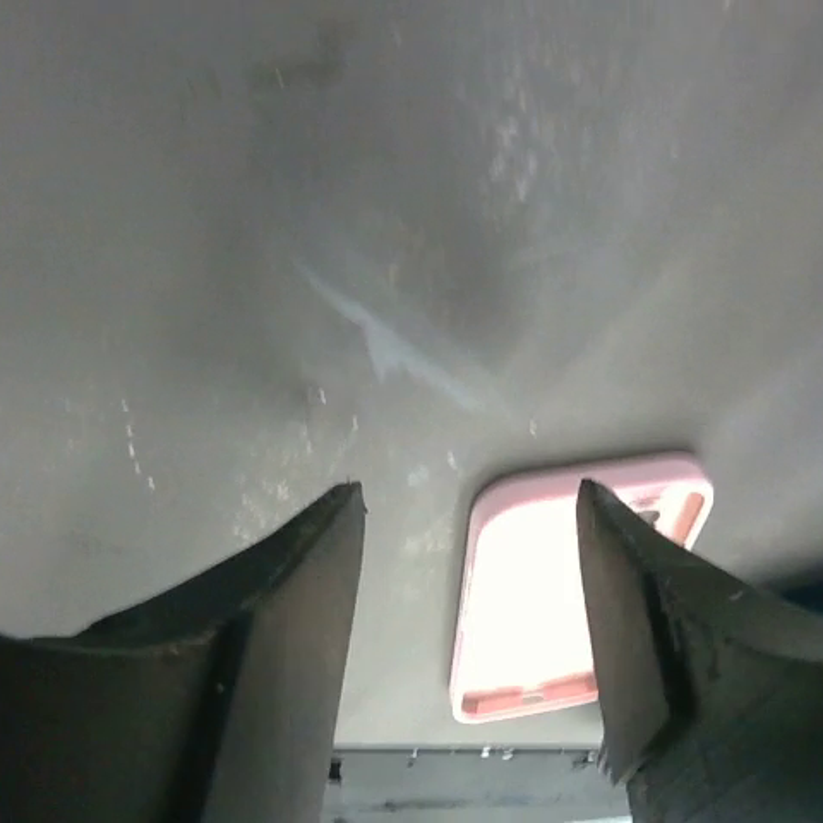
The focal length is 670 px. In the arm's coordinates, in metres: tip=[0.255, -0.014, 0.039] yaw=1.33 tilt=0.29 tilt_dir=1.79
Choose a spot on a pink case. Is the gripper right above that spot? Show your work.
Pink case: at (520, 643)
Where the gripper would land: (439, 414)
Offset right in the picture ≈ 0.029 m
Offset up in the picture ≈ -0.139 m
Picture right, in the arm's axes = (cos(yaw), sin(yaw)) = (cos(1.33), sin(1.33)) = (0.238, 0.971)
Picture up, in the arm's axes = (-sin(yaw), cos(yaw)) = (-0.971, 0.238)
Move = offset right × picture right + offset up × picture up = 0.029 × (0.238, 0.971) + (-0.139) × (-0.971, 0.238) = (0.142, -0.005) m
Target = tip + move = (0.255, -0.014) + (0.142, -0.005) = (0.397, -0.019) m
Length of the move = √(0.142² + (-0.005)²) = 0.142 m
Lined up (within 0.02 m)? 0.142 ≥ 0.02, so no
